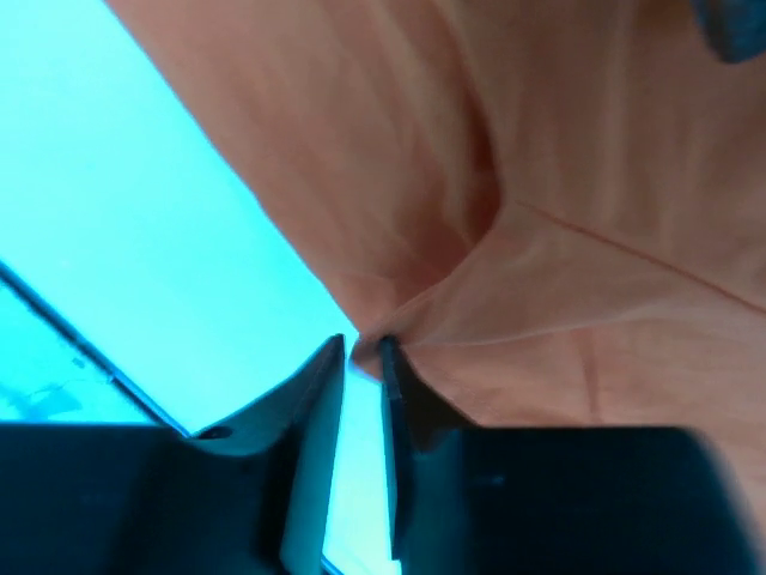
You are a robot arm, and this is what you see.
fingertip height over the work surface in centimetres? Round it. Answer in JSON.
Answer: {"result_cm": 4}
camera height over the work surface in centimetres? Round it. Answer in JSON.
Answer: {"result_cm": 13}
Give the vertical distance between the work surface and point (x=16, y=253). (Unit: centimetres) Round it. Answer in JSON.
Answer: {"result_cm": 0}
